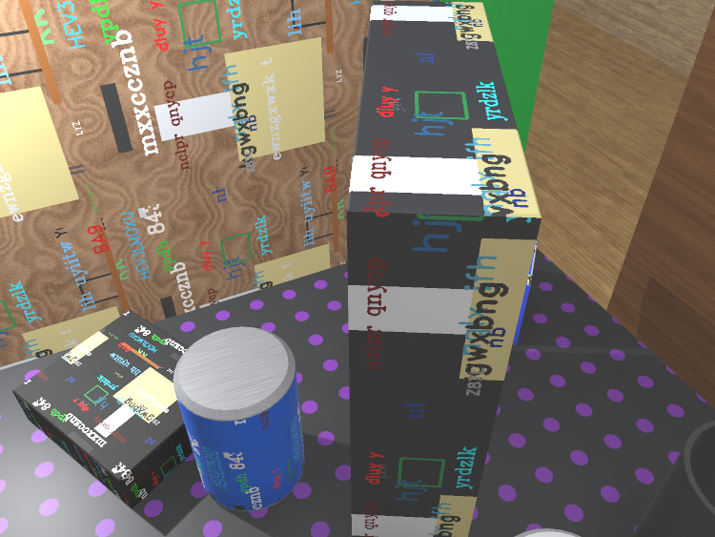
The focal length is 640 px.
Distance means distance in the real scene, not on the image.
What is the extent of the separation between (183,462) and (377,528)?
183 millimetres

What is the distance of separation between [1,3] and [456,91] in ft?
1.462

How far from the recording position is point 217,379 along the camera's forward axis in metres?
0.380

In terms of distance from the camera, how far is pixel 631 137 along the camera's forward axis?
7.993 feet

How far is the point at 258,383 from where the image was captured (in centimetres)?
37.8

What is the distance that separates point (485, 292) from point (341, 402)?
0.981 ft

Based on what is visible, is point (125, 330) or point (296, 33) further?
point (296, 33)

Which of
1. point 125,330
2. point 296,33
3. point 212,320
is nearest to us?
point 125,330

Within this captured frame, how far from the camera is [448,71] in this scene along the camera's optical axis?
28.7 centimetres

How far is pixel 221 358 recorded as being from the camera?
1.289 ft

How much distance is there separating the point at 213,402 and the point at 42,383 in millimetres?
183

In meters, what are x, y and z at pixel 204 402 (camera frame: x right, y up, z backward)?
(-0.088, -0.078, -0.367)

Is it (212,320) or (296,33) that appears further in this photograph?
(296,33)

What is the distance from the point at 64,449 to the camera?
1.531ft

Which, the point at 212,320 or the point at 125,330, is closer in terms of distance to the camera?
the point at 125,330

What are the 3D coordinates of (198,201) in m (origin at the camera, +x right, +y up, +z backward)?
(-0.180, 0.076, -0.722)

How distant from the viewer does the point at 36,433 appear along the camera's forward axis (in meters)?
0.482

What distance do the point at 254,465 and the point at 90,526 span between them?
0.128 meters

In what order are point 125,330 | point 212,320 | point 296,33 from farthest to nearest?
point 296,33
point 212,320
point 125,330

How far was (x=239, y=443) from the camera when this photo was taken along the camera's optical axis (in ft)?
1.240

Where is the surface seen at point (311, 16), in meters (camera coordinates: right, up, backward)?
(-0.047, 0.257, -0.650)

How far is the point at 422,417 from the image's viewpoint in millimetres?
275

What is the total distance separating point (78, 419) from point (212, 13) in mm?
386
